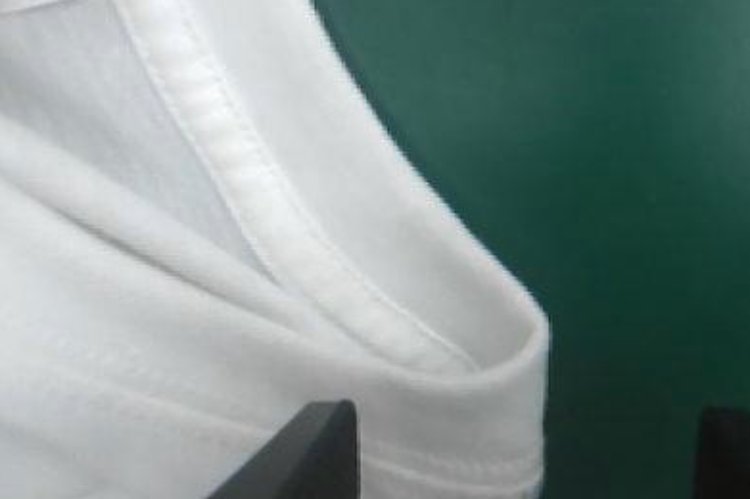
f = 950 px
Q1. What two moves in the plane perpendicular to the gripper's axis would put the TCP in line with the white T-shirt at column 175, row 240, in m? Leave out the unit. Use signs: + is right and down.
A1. [-0.050, -0.023]

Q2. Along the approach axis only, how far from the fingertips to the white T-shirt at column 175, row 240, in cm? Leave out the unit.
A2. 2.2

